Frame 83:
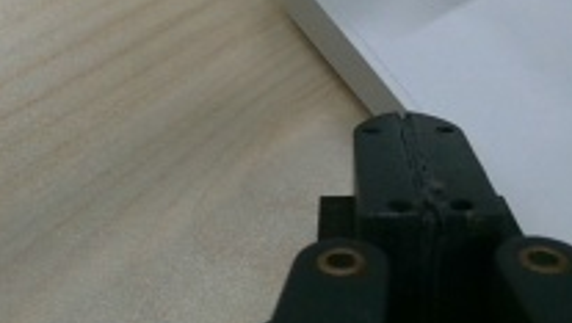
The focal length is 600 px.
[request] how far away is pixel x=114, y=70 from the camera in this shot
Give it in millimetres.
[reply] 127 mm
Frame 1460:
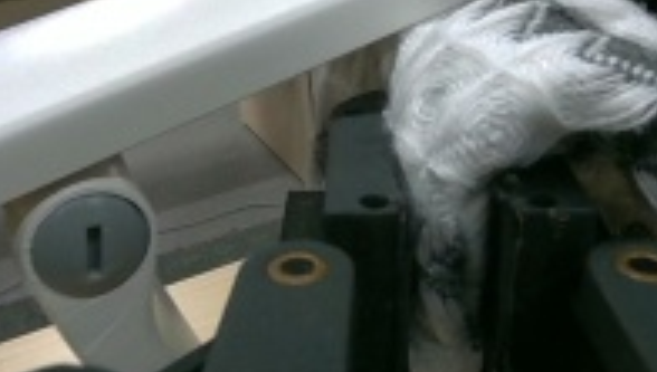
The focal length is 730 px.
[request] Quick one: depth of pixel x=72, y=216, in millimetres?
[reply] 84 mm
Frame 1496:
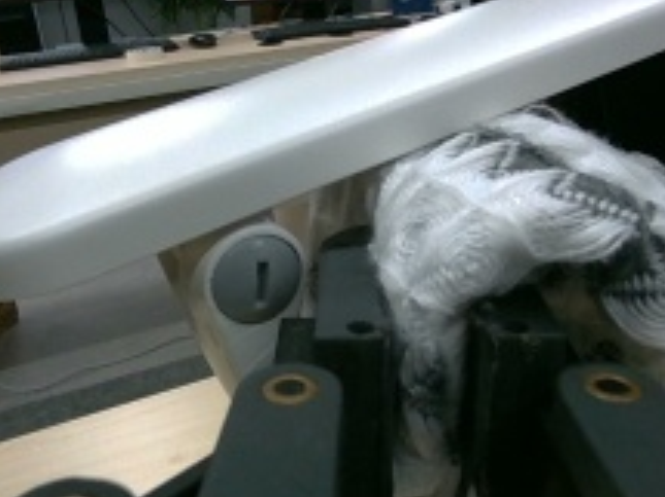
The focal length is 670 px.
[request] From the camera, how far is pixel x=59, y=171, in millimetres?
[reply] 90 mm
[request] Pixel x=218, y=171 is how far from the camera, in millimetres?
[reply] 87 mm
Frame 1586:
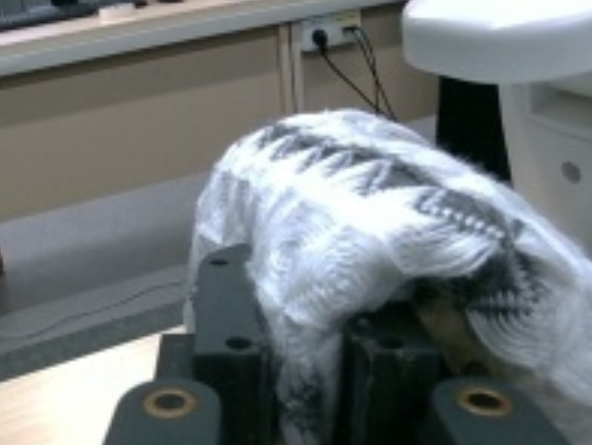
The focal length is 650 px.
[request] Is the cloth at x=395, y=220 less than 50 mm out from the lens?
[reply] no
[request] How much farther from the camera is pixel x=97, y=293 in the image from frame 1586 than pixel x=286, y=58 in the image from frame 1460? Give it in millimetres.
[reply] 1807 mm
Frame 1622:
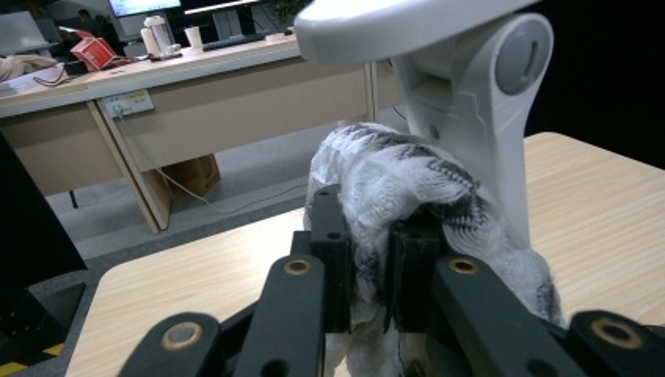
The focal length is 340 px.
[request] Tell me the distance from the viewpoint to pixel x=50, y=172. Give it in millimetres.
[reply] 1422 mm
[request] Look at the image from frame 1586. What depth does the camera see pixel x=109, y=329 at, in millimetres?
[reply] 1718 mm
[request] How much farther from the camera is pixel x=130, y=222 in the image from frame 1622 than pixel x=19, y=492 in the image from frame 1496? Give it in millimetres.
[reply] 1379 mm
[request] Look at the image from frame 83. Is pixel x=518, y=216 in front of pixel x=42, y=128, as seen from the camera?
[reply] yes
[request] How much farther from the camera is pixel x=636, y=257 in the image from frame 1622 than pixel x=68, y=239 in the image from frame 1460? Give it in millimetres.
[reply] 283 mm
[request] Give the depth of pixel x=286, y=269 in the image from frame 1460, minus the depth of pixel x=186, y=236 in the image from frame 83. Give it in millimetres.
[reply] -39 mm
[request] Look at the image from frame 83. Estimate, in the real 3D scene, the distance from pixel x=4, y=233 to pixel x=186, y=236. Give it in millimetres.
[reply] 31 mm
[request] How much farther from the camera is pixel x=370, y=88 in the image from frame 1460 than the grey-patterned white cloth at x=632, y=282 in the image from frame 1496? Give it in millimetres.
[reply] 20 mm
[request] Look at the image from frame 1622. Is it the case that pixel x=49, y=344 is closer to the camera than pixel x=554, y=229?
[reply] no
